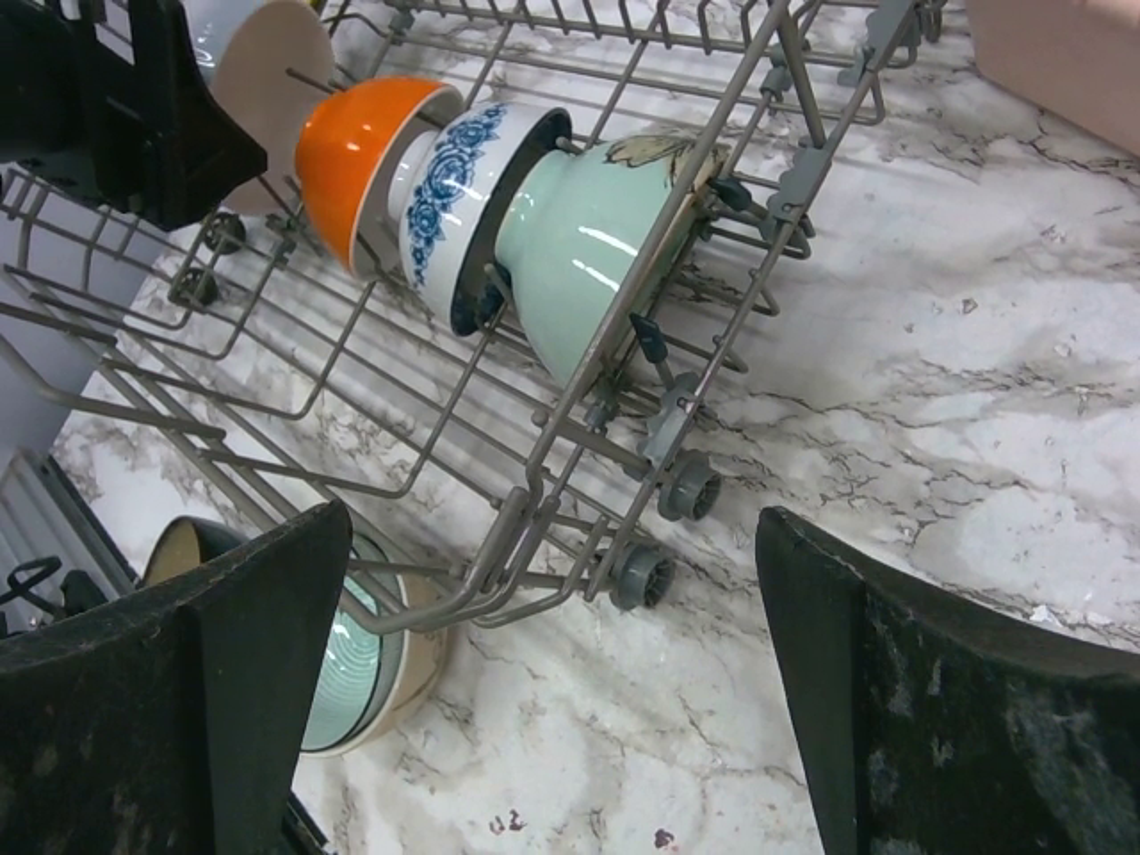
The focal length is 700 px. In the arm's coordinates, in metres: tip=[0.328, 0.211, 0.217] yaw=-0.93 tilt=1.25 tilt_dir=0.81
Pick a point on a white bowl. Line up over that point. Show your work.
White bowl: pixel (453, 205)
Spot straight below the gripper: (768, 602)
Gap right in the image ≈ -0.082 m
Gap up in the image ≈ 0.154 m
Image right, in the arm's axes = (cos(yaw), sin(yaw)) = (cos(-0.93), sin(-0.93)) = (0.598, -0.802)
Image up, in the arm's axes = (-sin(yaw), cos(yaw)) = (0.802, 0.598)
Move = gap right · image right + gap up · image up = -0.082 · (0.598, -0.802) + 0.154 · (0.802, 0.598) = (0.074, 0.158) m
New position = tip + move = (0.328, 0.211) + (0.074, 0.158) = (0.402, 0.369) m
Length of the move = √(0.074² + 0.158²) = 0.174 m
Already lined up (within 0.02 m)? 0.174 ≥ 0.02, so no
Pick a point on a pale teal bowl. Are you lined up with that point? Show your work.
Pale teal bowl: pixel (583, 212)
Spot straight below the gripper: (768, 602)
Gap right in the image ≈ -0.021 m
Gap up in the image ≈ 0.127 m
Image right, in the arm's axes = (cos(yaw), sin(yaw)) = (cos(-0.93), sin(-0.93)) = (0.598, -0.802)
Image up, in the arm's axes = (-sin(yaw), cos(yaw)) = (0.802, 0.598)
Move = gap right · image right + gap up · image up = -0.021 · (0.598, -0.802) + 0.127 · (0.802, 0.598) = (0.089, 0.093) m
New position = tip + move = (0.328, 0.211) + (0.089, 0.093) = (0.417, 0.304) m
Length of the move = √(0.089² + 0.093²) = 0.129 m
Lined up (within 0.02 m)? 0.129 ≥ 0.02, so no
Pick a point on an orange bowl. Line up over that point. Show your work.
Orange bowl: pixel (358, 129)
Spot straight below the gripper: (768, 602)
Gap right in the image ≈ -0.144 m
Gap up in the image ≈ 0.222 m
Image right, in the arm's axes = (cos(yaw), sin(yaw)) = (cos(-0.93), sin(-0.93)) = (0.598, -0.802)
Image up, in the arm's axes = (-sin(yaw), cos(yaw)) = (0.802, 0.598)
Move = gap right · image right + gap up · image up = -0.144 · (0.598, -0.802) + 0.222 · (0.802, 0.598) = (0.092, 0.248) m
New position = tip + move = (0.328, 0.211) + (0.092, 0.248) = (0.420, 0.459) m
Length of the move = √(0.092² + 0.248²) = 0.265 m
Already lined up (within 0.02 m)? 0.265 ≥ 0.02, so no
